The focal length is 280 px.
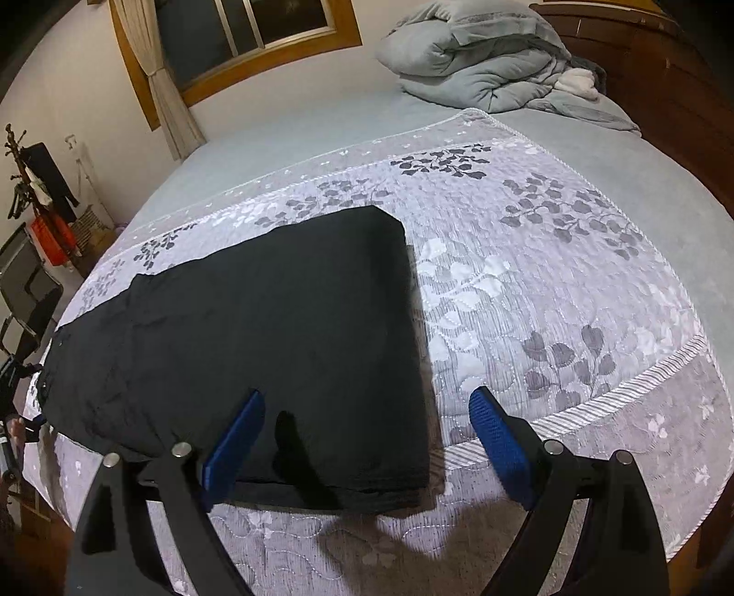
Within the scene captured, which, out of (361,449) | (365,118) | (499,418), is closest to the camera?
(499,418)

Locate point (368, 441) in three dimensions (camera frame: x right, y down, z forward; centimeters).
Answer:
(0.1, 6.5, 13.3)

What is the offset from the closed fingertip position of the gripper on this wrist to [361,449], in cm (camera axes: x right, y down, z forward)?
(-0.4, 3.2, 0.2)

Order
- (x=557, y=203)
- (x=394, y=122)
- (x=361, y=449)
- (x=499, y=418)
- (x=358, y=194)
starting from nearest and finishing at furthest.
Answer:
(x=499, y=418) → (x=361, y=449) → (x=557, y=203) → (x=358, y=194) → (x=394, y=122)

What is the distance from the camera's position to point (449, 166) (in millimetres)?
399

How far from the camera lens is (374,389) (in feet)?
0.492

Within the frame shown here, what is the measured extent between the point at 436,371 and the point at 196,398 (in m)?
0.172

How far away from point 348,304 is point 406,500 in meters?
0.125

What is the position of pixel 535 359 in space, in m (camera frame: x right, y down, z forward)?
(0.123, 0.034, 0.179)

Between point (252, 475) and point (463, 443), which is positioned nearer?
point (252, 475)

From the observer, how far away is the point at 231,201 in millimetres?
542

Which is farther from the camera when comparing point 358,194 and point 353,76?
point 353,76

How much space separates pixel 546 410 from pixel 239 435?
0.614ft

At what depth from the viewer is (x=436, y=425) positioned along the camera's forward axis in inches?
6.90

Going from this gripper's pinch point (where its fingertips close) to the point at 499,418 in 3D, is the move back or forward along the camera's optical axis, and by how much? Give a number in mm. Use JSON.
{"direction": "back", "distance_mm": 39}

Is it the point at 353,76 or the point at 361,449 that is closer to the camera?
the point at 361,449

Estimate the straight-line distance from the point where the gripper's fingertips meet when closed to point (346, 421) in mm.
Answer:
26

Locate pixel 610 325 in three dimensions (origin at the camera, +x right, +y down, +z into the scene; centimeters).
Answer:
(20.3, 1.0, 17.0)

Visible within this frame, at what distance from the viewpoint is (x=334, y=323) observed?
0.586 ft

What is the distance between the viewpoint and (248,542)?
0.141m

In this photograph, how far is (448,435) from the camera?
0.170 metres

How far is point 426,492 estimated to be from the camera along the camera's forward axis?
0.151 m

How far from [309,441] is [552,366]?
0.566 ft

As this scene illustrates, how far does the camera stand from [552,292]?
205mm

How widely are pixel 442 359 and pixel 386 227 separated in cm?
11.5

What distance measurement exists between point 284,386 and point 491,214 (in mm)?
280

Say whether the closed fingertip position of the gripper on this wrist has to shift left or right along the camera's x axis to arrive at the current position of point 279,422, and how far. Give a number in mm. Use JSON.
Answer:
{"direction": "left", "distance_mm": 51}
